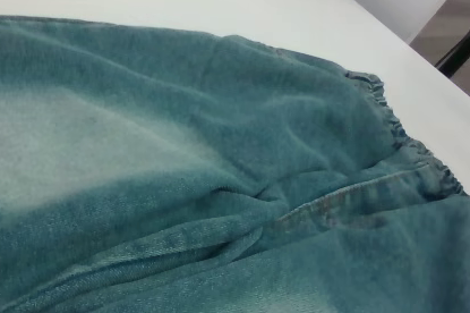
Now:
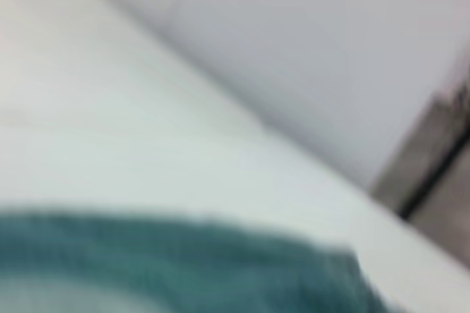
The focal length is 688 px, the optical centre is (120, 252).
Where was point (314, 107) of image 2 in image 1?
out of view
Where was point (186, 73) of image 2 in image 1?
out of view
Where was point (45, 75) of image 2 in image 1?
out of view
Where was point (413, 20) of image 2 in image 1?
out of view
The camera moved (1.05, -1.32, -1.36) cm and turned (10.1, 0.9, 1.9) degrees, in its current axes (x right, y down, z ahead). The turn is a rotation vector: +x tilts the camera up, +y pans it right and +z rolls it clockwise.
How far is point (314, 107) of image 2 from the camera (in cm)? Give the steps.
Same point in image 1: out of view, so can't triangulate
Depth ~ 89.2 cm
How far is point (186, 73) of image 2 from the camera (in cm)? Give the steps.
Same point in image 1: out of view, so can't triangulate
Depth ~ 81.7 cm
